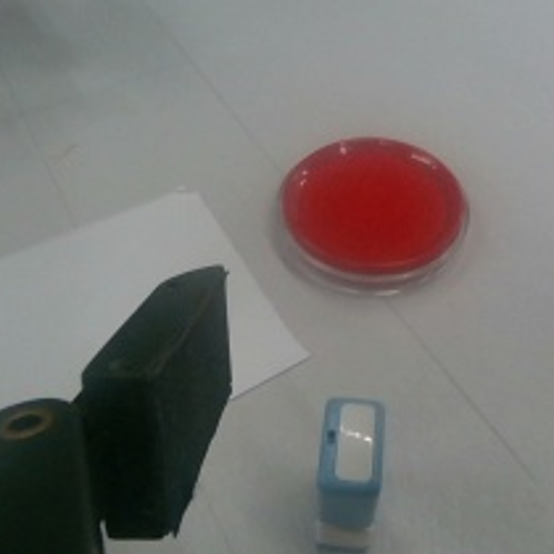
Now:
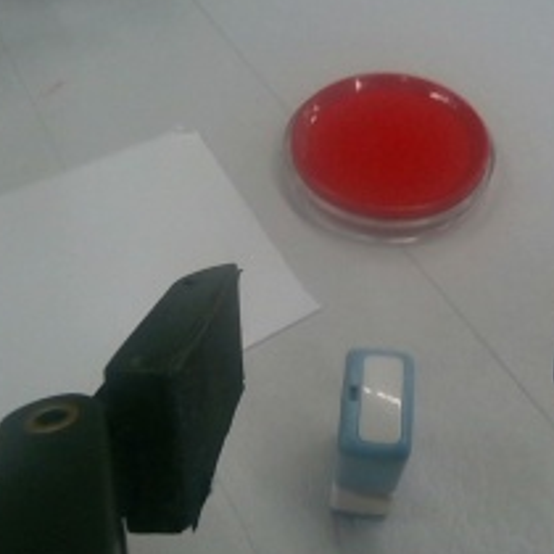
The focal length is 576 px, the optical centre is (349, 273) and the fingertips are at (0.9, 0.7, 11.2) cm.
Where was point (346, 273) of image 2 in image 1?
[333, 323]
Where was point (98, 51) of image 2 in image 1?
[108, 116]
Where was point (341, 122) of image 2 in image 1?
[329, 183]
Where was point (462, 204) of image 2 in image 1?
[440, 258]
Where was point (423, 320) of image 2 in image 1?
[403, 366]
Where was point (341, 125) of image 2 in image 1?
[329, 186]
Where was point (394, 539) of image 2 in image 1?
out of view
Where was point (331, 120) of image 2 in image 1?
[319, 181]
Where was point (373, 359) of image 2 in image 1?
[349, 407]
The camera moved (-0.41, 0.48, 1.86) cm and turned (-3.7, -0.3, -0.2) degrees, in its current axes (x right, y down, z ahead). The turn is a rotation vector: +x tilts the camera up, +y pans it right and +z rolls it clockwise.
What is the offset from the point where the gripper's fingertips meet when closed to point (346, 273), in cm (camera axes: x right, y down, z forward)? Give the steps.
Match in image 1: (333, 323)
Lens distortion: small
With the camera's turn undone = (333, 323) rotated by (3.7, 0.3, 0.2) degrees = (336, 286)
Shift in y = 286 - 273 = 13 px
Pixels from centre = 286 - 273 = 13 px
Depth = (focal length * move down - pixels from centre * move ahead) / shift = (576 * 0.48 - 13 * 1.86) / 13 = (276.48 - 24.18) / 13 = 252.3 / 13 = 19.4 cm
Right of the camera = (x - centre x) * depth / focal length = (346 - 349) * 19.4 / 576 = -0.1 cm
Down from the camera = (y - centre y) * depth / focal length = (273 - 273) * 19.4 / 576 = 0.0 cm
From the fingertips = (right, down, depth) - fingertips = (-0.1, 0.0, 19.4) - (0.9, 0.7, 11.2) = (-1.0, -0.7, 8.2) cm
Would the fingertips close on that exact spot? no
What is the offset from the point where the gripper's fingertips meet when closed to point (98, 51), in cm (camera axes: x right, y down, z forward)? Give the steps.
Match in image 1: (108, 116)
Lens distortion: small
With the camera's turn undone = (108, 116) rotated by (3.7, 0.3, 0.2) degrees = (107, 75)
Shift in y = 75 - 51 = 24 px
Pixels from centre = 75 - 273 = -198 px
Depth = (focal length * move down - pixels from centre * move ahead) / shift = (576 * 0.48 - (-198) * 1.86) / 24 = (276.48 - (-368.28)) / 24 = 644.76 / 24 = 26.9 cm
Right of the camera = (x - centre x) * depth / focal length = (98 - 349) * 26.9 / 576 = -11.7 cm
Down from the camera = (y - centre y) * depth / focal length = (51 - 273) * 26.9 / 576 = -10.4 cm
From the fingertips = (right, down, depth) - fingertips = (-11.7, -10.4, 26.9) - (0.9, 0.7, 11.2) = (-12.6, -11.1, 15.7) cm
Would the fingertips close on that exact spot? no
